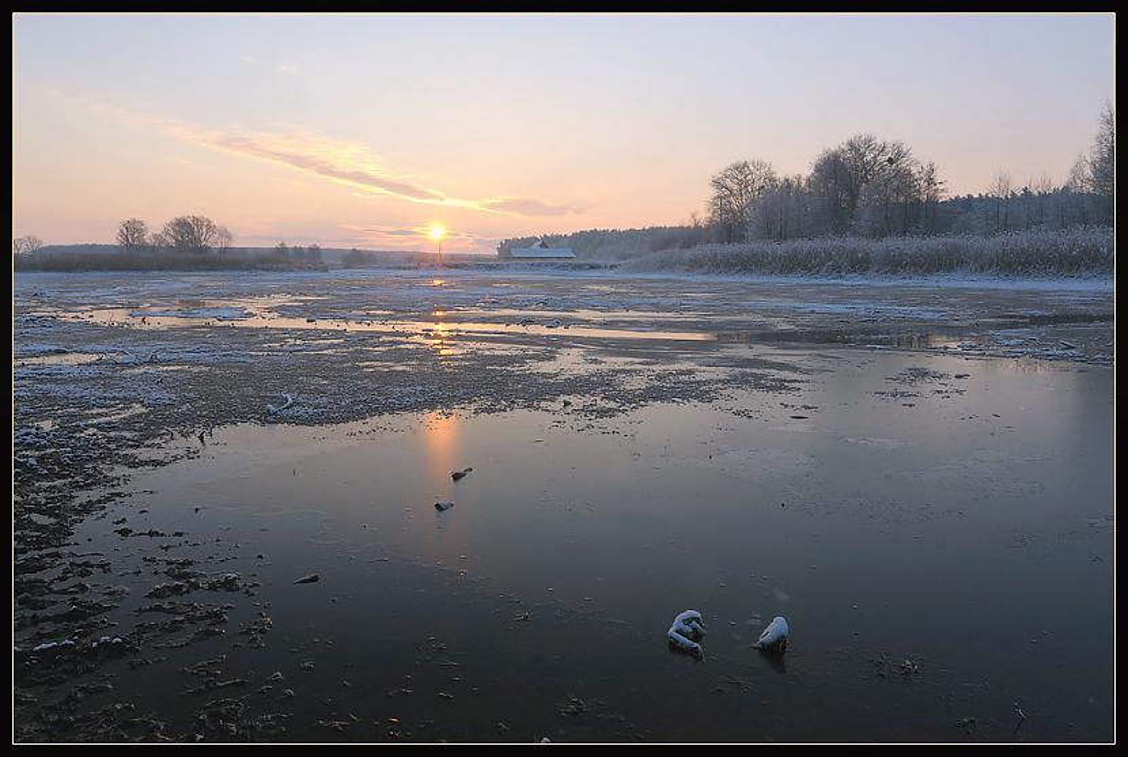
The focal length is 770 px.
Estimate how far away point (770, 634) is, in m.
3.902
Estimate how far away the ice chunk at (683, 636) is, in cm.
398.6
